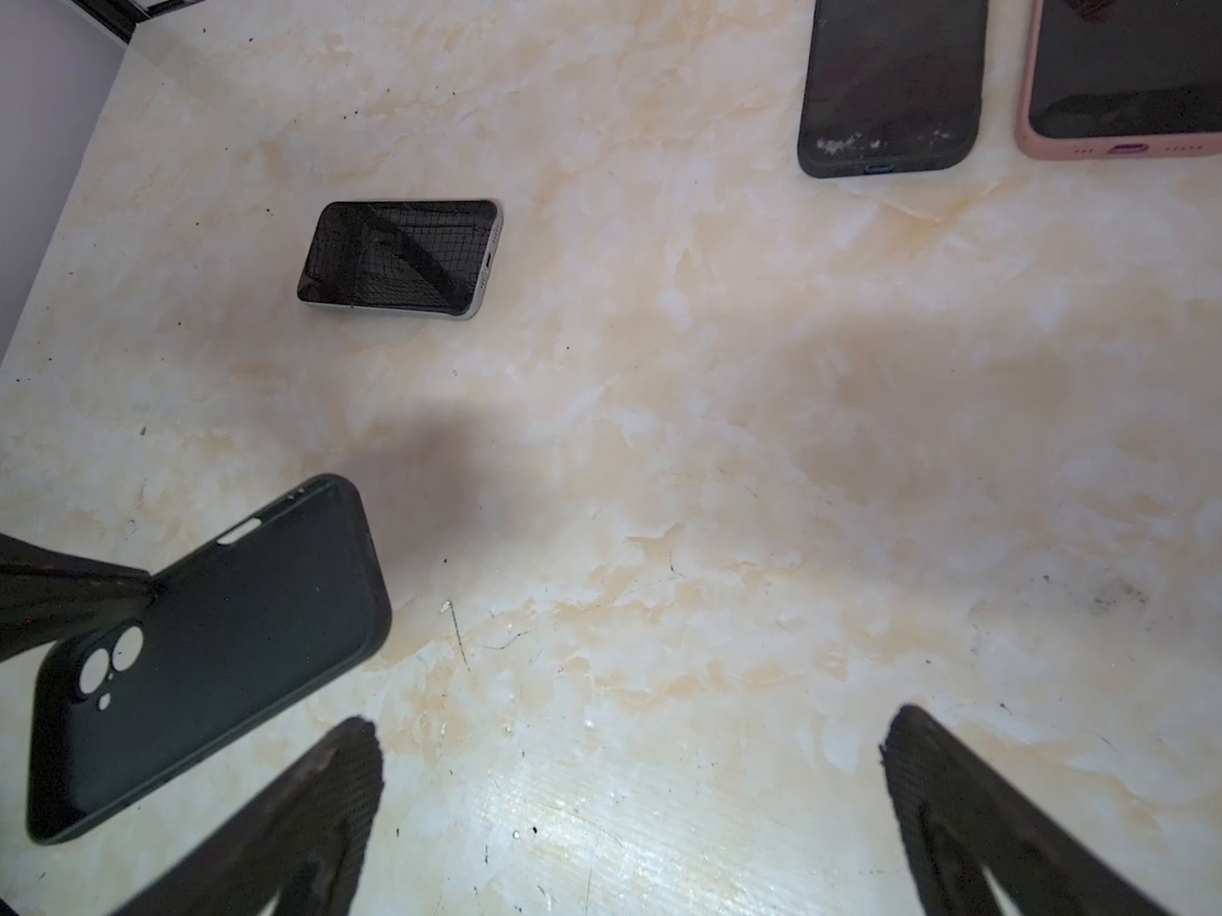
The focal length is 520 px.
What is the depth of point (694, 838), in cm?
20.4
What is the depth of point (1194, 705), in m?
0.16
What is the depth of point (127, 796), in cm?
19.2
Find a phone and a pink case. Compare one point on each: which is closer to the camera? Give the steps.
Phone: at (398, 257), depth ≈ 32.6 cm
Pink case: at (1145, 72), depth ≈ 20.0 cm
Compare the depths: 20.0 < 32.6
Closer to the camera: pink case
